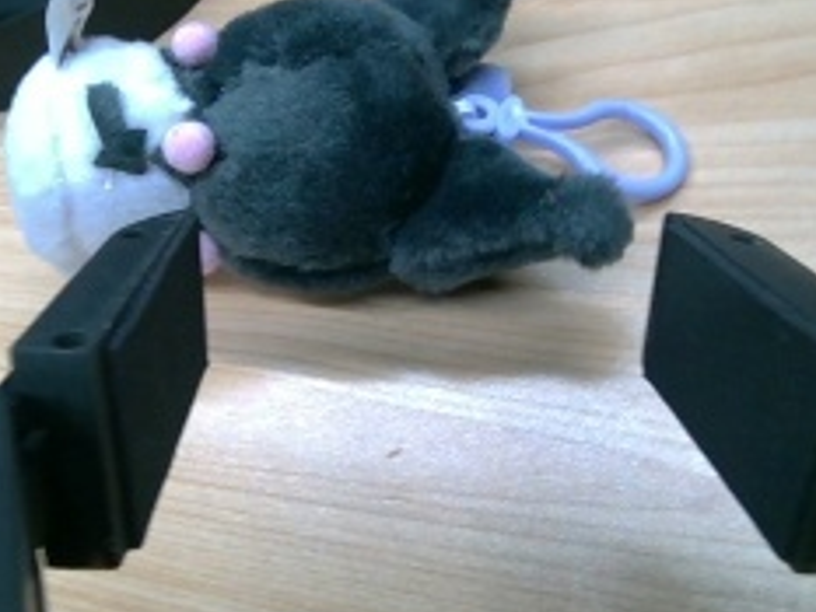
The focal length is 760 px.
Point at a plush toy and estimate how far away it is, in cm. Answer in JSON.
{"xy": [299, 120], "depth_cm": 14.5}
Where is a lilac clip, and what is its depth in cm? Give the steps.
Position in the image: (492, 106)
Edge pixels: (467, 80), (686, 173)
Apparent size = sqrt((686 - 467)^2 + (173 - 80)^2) = 238 px
Real size: about 5.4 cm
Distance = focal length * real size / apparent size = 760 * 5.4 / 238 = 17.2 cm
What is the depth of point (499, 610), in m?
0.123
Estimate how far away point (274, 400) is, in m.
0.159
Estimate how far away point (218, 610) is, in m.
0.135
